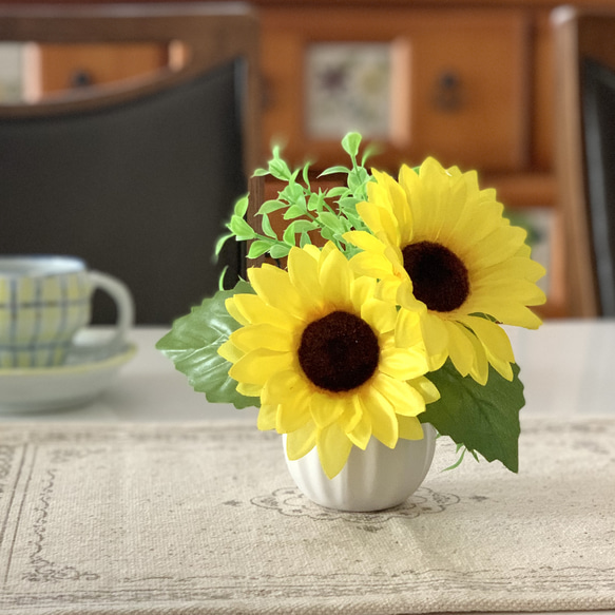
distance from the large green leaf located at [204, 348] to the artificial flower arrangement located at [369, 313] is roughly 9 cm
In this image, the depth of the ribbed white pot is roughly 69 cm.
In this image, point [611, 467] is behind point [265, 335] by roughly 15 cm.
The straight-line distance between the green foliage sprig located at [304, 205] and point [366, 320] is 7 cm.
